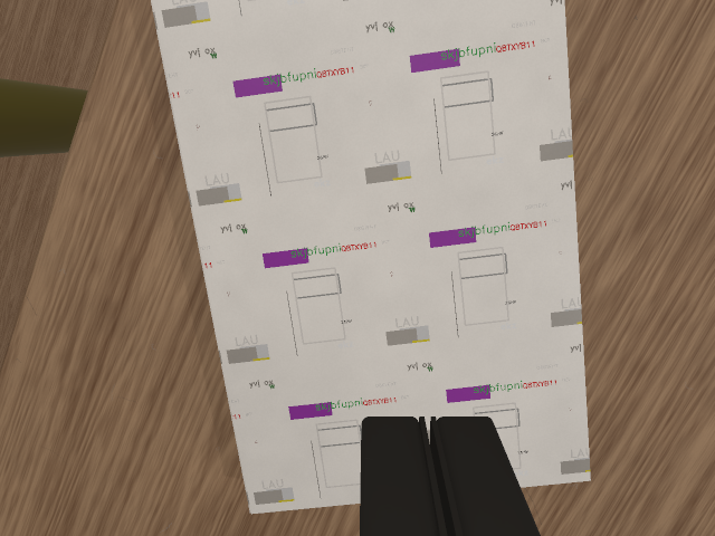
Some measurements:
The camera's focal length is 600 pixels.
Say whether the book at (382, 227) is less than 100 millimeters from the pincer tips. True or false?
false
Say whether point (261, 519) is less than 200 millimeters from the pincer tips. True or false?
false
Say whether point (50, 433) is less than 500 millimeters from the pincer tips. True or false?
true
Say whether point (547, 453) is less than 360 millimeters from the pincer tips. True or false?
true
